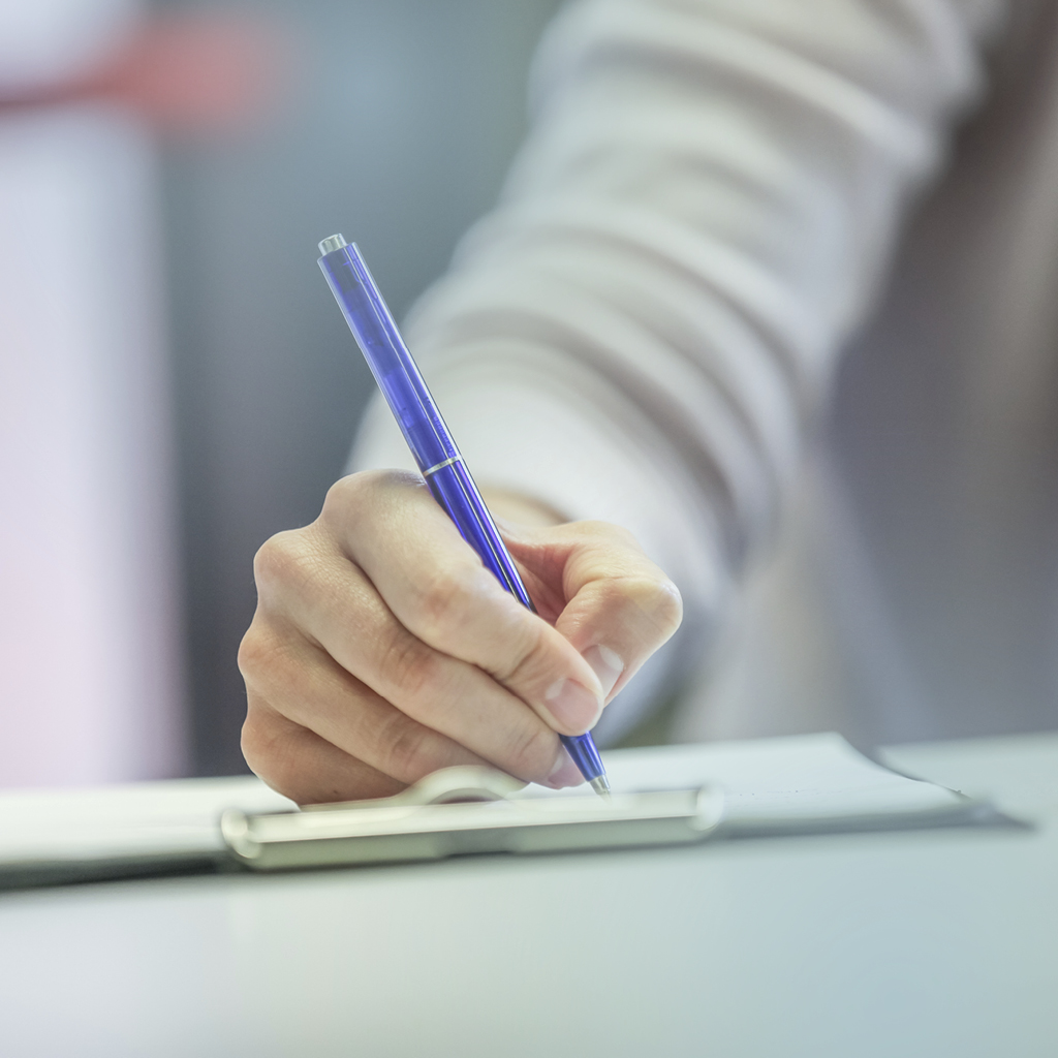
From the blue ballpoint pen at (x=430, y=438) to the point at (x=338, y=260) it is 4.1 cm.
The distance from the camera to the blue ballpoint pen at (x=430, y=438) is 32.5 cm.
The point at (x=573, y=745) is at a depth of 32.1 cm.
The camera's distance to the point at (x=338, y=260) comes out to 32.1 cm.
The image puts the point at (x=912, y=807) at a depth of 29.2 cm.
